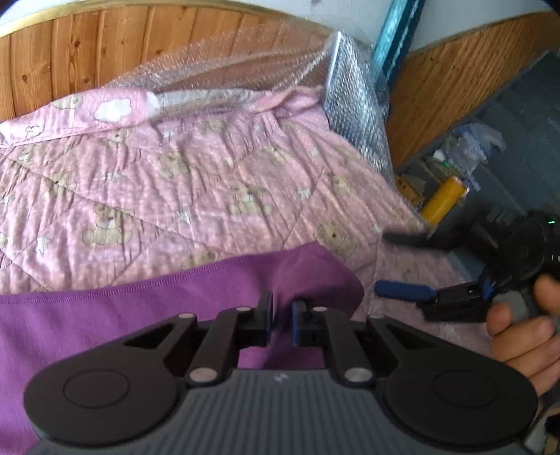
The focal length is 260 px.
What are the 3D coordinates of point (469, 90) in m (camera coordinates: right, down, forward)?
(1.058, -0.849, 1.017)

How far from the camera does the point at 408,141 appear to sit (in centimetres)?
109.2

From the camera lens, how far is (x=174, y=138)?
1.161 ft

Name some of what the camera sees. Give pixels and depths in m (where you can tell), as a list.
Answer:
- yellow bottle (442, 199): 0.993 m
- grey floor (525, 122)
- wooden panelled wall (87, 52)
- teal board (395, 35): 0.494 m
- purple garment (104, 315): 0.166 m
- pink teddy-bear quilt (209, 174): 0.324 m

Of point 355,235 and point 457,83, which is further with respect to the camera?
point 457,83

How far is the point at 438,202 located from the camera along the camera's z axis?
3.302 feet

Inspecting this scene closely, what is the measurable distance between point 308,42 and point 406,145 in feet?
2.769

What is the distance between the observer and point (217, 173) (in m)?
0.329

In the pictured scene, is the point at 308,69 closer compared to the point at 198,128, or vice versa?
the point at 198,128

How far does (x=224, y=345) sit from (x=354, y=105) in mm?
584

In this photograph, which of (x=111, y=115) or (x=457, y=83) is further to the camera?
(x=457, y=83)

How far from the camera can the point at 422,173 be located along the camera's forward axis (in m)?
1.151

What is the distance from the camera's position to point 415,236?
6.63 inches

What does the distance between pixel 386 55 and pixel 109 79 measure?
0.659 m

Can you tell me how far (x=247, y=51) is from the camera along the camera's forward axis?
1.391ft

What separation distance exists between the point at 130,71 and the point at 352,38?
49.5 centimetres

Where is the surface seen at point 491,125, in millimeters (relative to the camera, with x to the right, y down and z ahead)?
(1226, -671, 1053)

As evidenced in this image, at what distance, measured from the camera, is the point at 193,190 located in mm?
297
